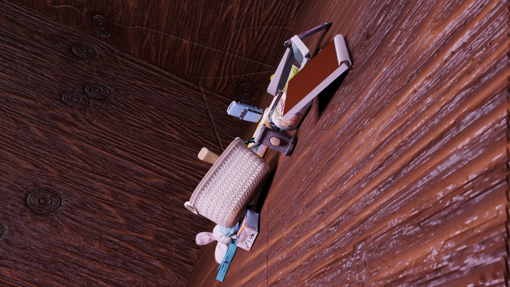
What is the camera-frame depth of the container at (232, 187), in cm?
103.7
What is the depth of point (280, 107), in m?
0.914
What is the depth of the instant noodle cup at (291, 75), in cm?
135.1
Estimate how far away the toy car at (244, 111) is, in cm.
141.7
